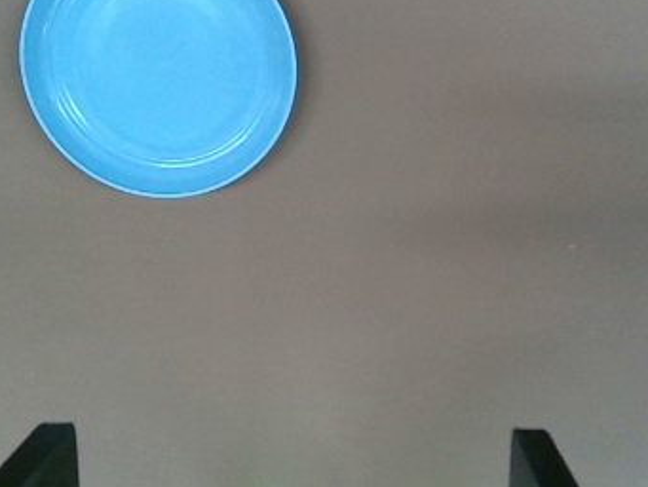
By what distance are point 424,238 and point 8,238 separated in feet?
1.113

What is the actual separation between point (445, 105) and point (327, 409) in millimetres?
293

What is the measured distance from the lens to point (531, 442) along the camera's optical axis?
0.460ft

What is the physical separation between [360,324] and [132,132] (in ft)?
0.812

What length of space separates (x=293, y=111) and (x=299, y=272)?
0.452 ft

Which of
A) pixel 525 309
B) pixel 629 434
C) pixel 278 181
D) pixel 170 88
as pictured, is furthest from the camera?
pixel 629 434

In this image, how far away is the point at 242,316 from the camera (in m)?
0.636

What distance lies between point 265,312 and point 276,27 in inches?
9.53

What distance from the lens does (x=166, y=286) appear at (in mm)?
624

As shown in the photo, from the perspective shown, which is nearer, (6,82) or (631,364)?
(6,82)

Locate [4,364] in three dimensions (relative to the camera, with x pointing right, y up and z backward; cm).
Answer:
(-27.5, -10.3, -65.3)

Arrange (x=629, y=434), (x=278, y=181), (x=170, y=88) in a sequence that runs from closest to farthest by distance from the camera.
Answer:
(x=170, y=88) < (x=278, y=181) < (x=629, y=434)

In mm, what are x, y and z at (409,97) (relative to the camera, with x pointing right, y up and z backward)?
(66, 113, -561)

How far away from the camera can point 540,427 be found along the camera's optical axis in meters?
0.684

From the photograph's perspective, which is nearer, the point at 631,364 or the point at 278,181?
the point at 278,181

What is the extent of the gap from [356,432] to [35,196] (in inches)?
13.61

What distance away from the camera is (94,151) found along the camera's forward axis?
563 mm

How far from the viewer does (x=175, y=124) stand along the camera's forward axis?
56.1cm

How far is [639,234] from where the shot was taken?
60.8 cm

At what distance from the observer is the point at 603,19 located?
1.764 ft

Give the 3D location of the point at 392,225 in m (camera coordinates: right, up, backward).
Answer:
(0.056, 0.015, -0.603)

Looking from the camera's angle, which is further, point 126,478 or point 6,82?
point 126,478

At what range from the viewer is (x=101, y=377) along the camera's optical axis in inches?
25.96
